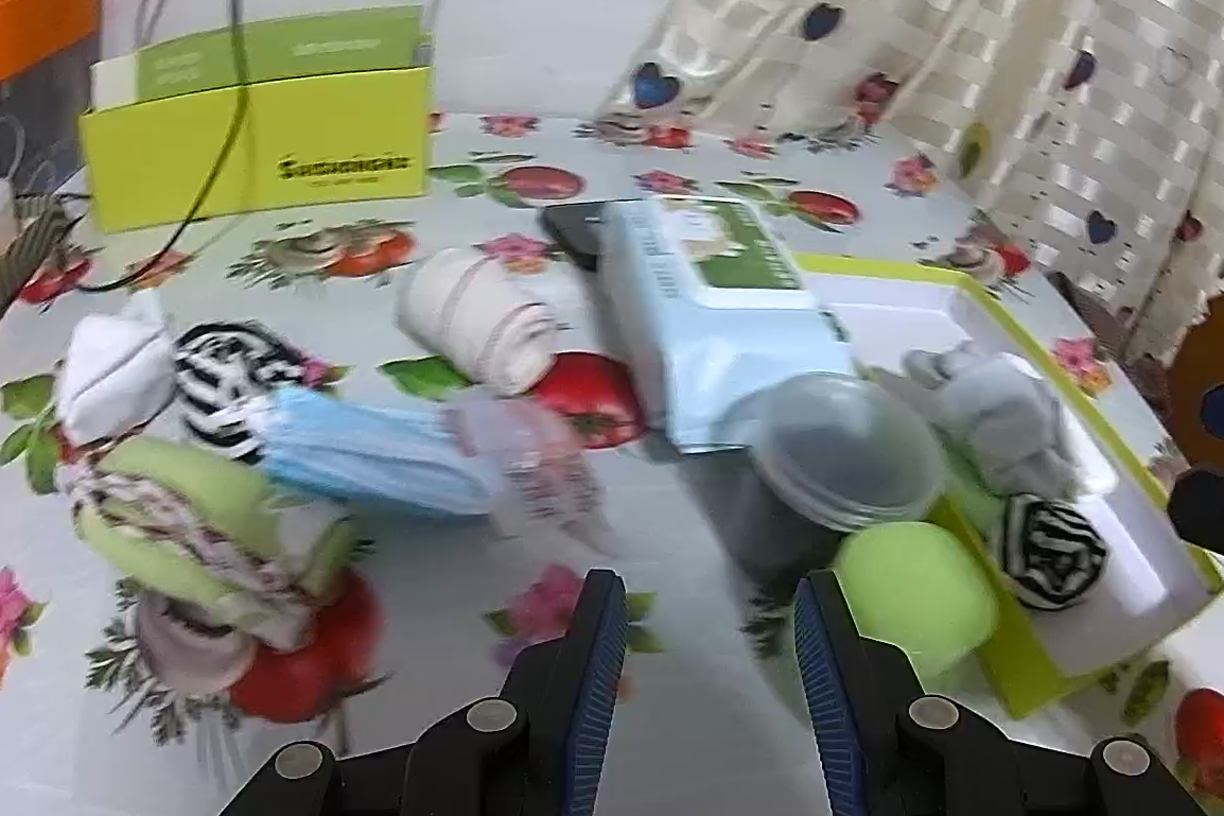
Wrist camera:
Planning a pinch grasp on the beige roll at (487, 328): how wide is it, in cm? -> Roughly 5 centimetres.
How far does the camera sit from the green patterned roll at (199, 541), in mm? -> It's about 154 millimetres away.
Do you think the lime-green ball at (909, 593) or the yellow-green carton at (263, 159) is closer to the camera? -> The lime-green ball is nearer.
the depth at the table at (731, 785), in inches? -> Roughly 7 inches from the viewpoint.
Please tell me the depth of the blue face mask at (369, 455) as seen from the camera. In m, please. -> I'd say 0.19 metres.
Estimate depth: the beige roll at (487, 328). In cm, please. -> That's 26 centimetres.
